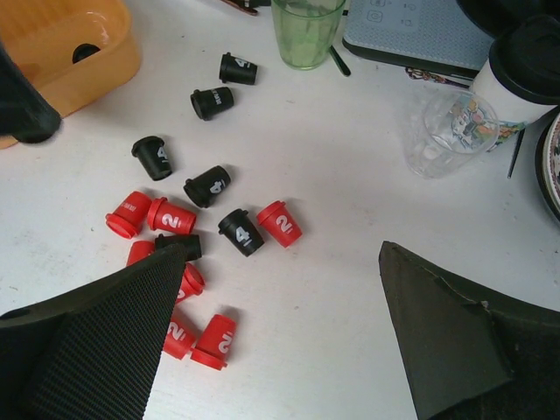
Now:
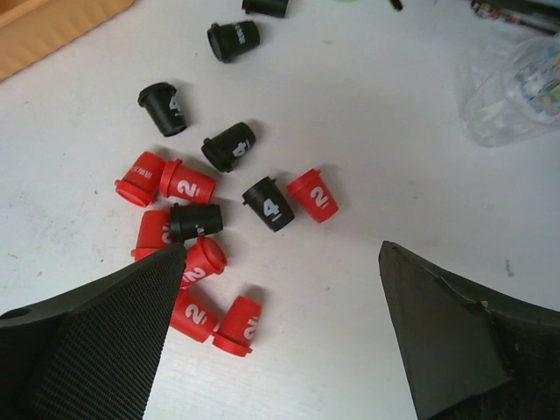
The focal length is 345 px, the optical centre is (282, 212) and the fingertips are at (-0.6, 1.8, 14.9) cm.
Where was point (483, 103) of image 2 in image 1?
[422, 144]
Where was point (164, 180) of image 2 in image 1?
[150, 215]
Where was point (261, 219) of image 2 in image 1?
[234, 245]
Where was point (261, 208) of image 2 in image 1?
[234, 235]
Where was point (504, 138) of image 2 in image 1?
[443, 171]
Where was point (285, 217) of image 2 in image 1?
[255, 242]
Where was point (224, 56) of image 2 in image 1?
[204, 114]
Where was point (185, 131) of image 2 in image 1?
[171, 176]
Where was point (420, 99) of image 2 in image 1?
[370, 143]
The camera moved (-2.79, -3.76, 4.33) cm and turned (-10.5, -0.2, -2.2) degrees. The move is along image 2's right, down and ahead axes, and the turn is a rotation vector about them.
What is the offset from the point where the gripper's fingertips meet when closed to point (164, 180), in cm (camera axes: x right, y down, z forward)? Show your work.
In image 1: (150, 215)
Lens distortion: small
Corrected for the turn = (150, 215) rotated by (10.5, 0.2, 2.2) degrees = (150, 146)
Disparity in y = 146 - 180 = -34 px
Pixels from centre = 146 - 212 = -66 px
Depth = (focal length * move down - pixels from centre * move ahead) / disparity = (345 * (-3.76) - (-66) * 4.33) / (-34) = (-1297.2 - (-285.78)) / (-34) = -1011.42 / (-34) = 29.7 cm
Right of the camera ≈ -10.3 cm
Down from the camera ≈ -2.7 cm
Offset = (right, down, depth) - fingertips = (-10.3, -2.7, 29.7) - (-0.6, 1.8, 14.9) = (-9.7, -4.5, 14.8) cm
Between the fingers? no
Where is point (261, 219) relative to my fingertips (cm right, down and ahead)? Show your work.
In image 1: (234, 245)
Lens distortion: small
Corrected for the turn = (234, 245) rotated by (10.5, 0.2, 2.2) degrees = (235, 180)
Disparity in y = 180 - 219 = -39 px
Pixels from centre = 180 - 212 = -32 px
Depth = (focal length * move down - pixels from centre * move ahead) / disparity = (345 * (-3.76) - (-32) * 4.33) / (-39) = (-1297.2 - (-138.56)) / (-39) = -1158.64 / (-39) = 29.7 cm
Right of the camera = (x - centre x) * depth / focal length = (261 - 282) * 29.7 / 345 = -1.8 cm
Down from the camera = (y - centre y) * depth / focal length = (219 - 212) * 29.7 / 345 = 0.6 cm
Offset = (right, down, depth) - fingertips = (-1.8, 0.6, 29.7) - (-0.6, 1.8, 14.9) = (-1.2, -1.2, 14.8) cm
Between the fingers? no
